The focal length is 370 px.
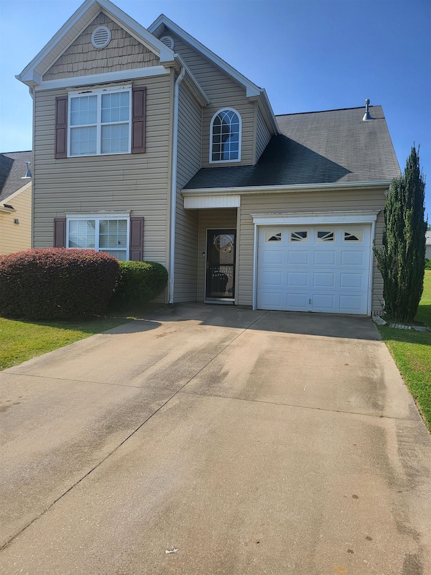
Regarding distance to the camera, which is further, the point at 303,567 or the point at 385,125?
the point at 385,125

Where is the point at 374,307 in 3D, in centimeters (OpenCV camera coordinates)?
(396, 49, 935)

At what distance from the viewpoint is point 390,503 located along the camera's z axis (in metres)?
2.39

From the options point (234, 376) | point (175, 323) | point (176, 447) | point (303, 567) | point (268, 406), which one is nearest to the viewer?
point (303, 567)

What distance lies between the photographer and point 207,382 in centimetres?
454

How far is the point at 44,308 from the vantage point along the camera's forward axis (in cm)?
748

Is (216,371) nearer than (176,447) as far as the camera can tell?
No

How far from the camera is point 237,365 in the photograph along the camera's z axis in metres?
5.23

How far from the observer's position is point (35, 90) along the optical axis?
11039 millimetres

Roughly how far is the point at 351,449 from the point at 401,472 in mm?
411

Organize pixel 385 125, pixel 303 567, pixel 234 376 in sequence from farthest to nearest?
1. pixel 385 125
2. pixel 234 376
3. pixel 303 567

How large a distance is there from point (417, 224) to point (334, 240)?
2136mm

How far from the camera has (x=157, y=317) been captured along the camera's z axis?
8.69 m

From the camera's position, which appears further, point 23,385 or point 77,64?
point 77,64

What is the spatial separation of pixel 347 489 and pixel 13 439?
8.69 feet

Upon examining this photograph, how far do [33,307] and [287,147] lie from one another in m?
9.39

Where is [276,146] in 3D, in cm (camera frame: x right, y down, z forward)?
(208, -481, 1279)

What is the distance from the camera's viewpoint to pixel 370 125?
12766 millimetres

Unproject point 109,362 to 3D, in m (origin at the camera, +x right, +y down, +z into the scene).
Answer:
(-1.49, 1.05, 5.26)

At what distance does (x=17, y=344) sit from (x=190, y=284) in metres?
6.20

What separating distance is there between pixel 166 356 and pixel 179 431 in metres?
2.29

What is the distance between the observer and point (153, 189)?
10.2 m

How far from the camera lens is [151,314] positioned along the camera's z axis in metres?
9.09
